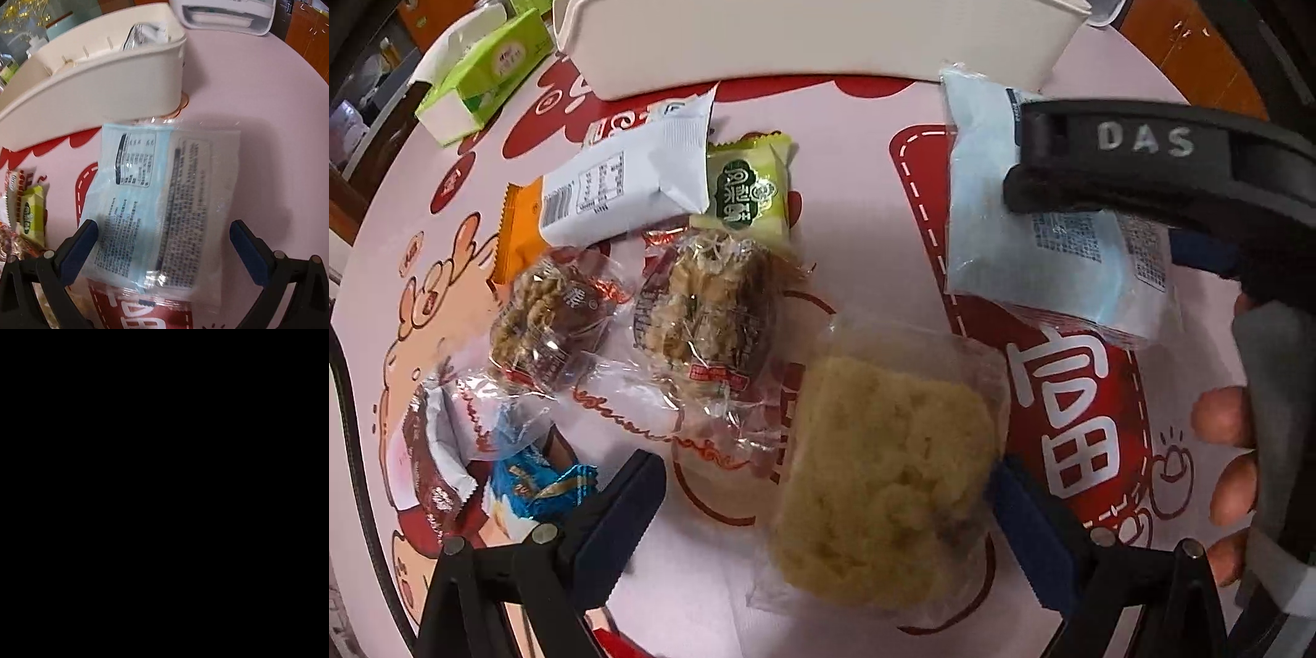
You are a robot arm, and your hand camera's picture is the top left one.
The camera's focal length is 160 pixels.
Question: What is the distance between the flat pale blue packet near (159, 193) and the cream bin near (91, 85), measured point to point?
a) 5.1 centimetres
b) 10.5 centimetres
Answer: b

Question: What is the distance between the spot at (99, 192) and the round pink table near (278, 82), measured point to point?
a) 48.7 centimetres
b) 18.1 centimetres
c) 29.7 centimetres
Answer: c

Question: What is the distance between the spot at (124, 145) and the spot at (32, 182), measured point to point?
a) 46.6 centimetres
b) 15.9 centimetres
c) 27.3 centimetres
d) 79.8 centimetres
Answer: b

